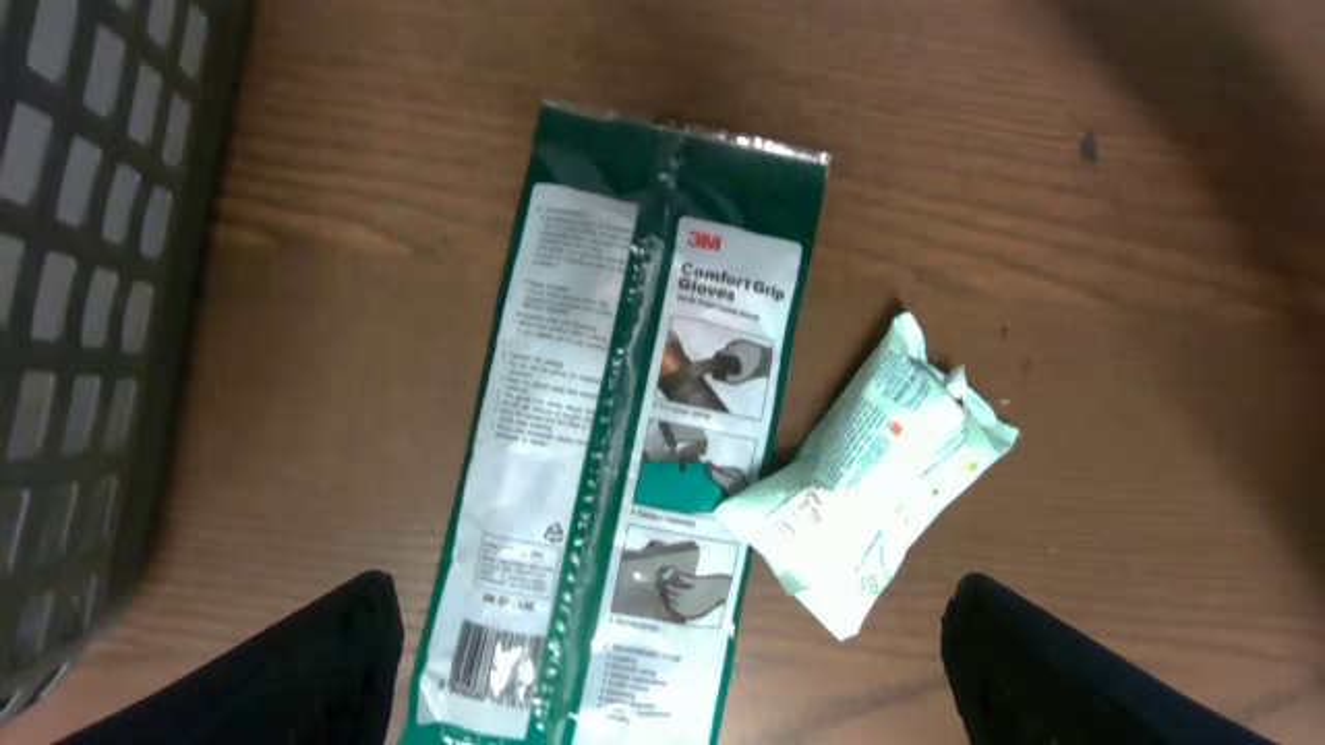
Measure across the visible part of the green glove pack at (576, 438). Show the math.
Actual size: about 12.5 cm
Edges: (475, 419), (758, 474)
Apparent size = sqrt((758 - 475)^2 + (474 - 419)^2) = 288 px
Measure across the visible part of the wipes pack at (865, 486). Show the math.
Actual size: about 12.4 cm
Edges: (778, 579), (966, 381)
Apparent size = sqrt((966 - 778)^2 + (579 - 381)^2) = 273 px
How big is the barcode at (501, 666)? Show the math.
Actual size: about 3.4 cm
Edges: (454, 657), (536, 673)
Apparent size = sqrt((536 - 454)^2 + (673 - 657)^2) = 84 px
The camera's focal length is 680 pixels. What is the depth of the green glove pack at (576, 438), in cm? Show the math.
Distance = focal length * actual size / apparent size = 680 * 12.5 / 288 = 29.5 cm
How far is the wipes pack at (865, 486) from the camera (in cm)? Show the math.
Distance = focal length * actual size / apparent size = 680 * 12.4 / 273 = 30.9 cm
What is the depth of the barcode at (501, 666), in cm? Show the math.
Distance = focal length * actual size / apparent size = 680 * 3.4 / 84 = 27.5 cm
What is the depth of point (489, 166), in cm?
30.9
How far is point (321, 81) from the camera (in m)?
0.30
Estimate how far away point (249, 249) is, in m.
0.30
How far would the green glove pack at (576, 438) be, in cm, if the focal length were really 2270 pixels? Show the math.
Distance = focal length * actual size / apparent size = 2270 * 12.5 / 288 = 98.5 cm
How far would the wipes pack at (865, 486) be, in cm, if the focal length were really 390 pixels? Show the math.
Distance = focal length * actual size / apparent size = 390 * 12.4 / 273 = 17.7 cm
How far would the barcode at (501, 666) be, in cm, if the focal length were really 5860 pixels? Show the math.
Distance = focal length * actual size / apparent size = 5860 * 3.4 / 84 = 237.2 cm
